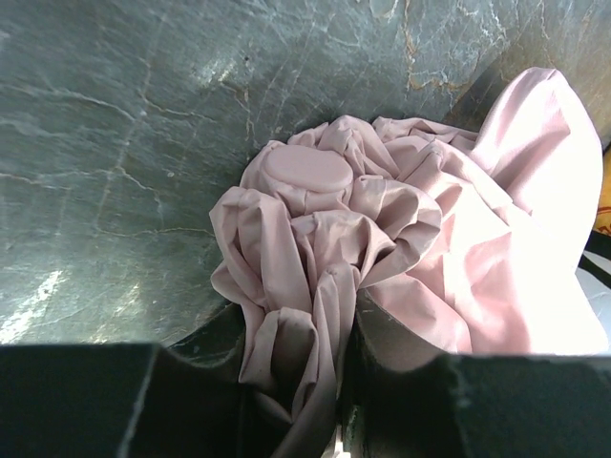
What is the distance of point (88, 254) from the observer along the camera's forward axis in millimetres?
92

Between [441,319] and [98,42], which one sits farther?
[441,319]

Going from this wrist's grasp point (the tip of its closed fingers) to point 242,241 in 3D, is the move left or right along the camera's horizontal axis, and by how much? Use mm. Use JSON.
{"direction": "left", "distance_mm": 17}

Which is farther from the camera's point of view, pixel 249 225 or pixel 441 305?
pixel 441 305

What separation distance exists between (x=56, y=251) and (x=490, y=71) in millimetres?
159

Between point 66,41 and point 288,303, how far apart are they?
0.072 metres

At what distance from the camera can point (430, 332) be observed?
13.2cm

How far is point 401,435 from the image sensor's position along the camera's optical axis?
0.167 feet

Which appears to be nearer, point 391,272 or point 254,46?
point 254,46

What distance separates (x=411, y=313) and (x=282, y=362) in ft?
0.194

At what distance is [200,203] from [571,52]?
0.196 meters

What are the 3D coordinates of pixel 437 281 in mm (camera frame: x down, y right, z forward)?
(21, 50, 149)

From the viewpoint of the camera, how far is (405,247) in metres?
0.113

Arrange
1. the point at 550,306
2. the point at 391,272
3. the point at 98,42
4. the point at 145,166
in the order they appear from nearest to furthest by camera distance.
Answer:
the point at 98,42 → the point at 145,166 → the point at 391,272 → the point at 550,306

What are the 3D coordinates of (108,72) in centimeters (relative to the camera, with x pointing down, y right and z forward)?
(-2.8, -3.6, 6.7)

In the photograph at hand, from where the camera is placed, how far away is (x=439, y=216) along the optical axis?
115 mm

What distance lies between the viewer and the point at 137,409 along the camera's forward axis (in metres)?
0.035

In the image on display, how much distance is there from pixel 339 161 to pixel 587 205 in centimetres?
13.5

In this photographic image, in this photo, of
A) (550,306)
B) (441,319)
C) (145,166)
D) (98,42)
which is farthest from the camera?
(550,306)

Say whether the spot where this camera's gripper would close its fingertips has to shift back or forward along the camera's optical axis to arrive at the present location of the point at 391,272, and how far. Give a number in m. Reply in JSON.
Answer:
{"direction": "back", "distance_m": 0.036}

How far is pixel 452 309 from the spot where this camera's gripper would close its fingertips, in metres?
0.061

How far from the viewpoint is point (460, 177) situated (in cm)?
12.6

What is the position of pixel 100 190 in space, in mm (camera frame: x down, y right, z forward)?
(-9, -47, 82)

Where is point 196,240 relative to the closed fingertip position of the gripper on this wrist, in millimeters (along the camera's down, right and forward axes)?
(-16, -33, -36)

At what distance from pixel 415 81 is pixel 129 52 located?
0.090 meters

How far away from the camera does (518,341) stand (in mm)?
162

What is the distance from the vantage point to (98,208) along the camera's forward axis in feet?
0.278
